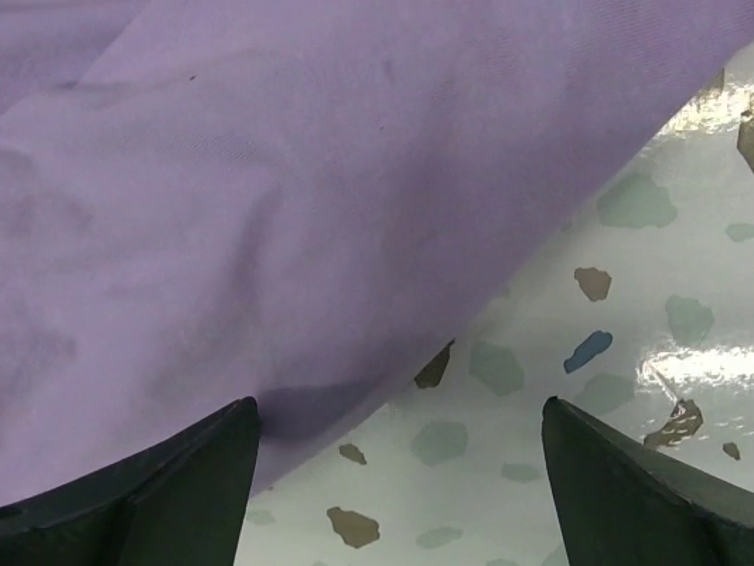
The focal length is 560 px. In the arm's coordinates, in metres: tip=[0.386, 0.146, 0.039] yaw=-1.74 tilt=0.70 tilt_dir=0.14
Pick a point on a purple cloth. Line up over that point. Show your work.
Purple cloth: pixel (293, 184)
Going straight down, the gripper lands at: (421, 387)
Error right in the image ≈ -0.024 m
Error up in the image ≈ 0.060 m
Image right, in the arm's axes = (cos(yaw), sin(yaw)) = (cos(-1.74), sin(-1.74)) = (-0.168, -0.986)
Image up, in the arm's axes = (-sin(yaw), cos(yaw)) = (0.986, -0.168)
Move = error right · image right + error up · image up = -0.024 · (-0.168, -0.986) + 0.060 · (0.986, -0.168) = (0.063, 0.014) m
Goal = tip + move = (0.386, 0.146) + (0.063, 0.014) = (0.449, 0.160) m
Length of the move = √(0.063² + 0.014²) = 0.065 m
Already lined up (within 0.02 m)? 0.065 ≥ 0.02, so no
